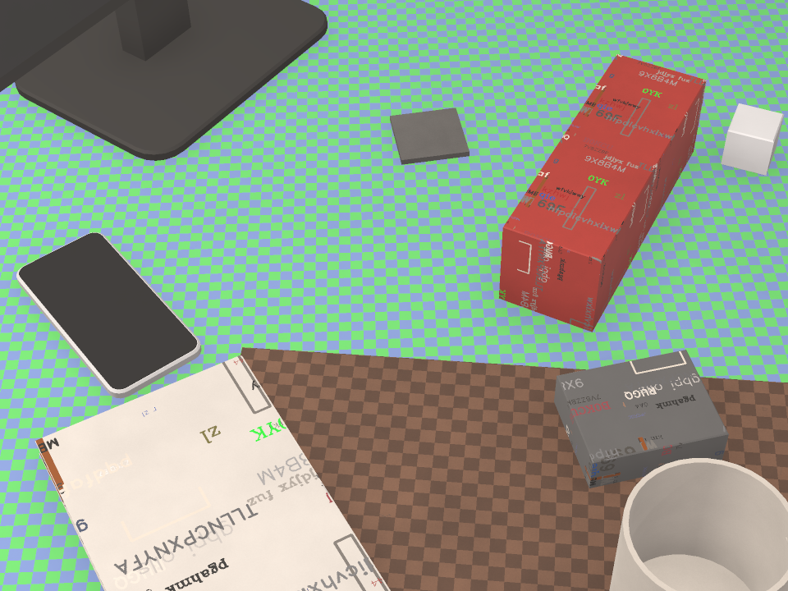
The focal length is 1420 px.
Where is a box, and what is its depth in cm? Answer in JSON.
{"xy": [638, 417], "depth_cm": 86.5}
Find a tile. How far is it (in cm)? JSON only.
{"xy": [429, 135], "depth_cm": 108.0}
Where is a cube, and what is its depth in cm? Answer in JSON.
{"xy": [752, 139], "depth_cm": 103.2}
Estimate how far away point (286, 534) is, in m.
0.828
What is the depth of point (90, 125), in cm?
108.8
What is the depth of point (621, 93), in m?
1.010
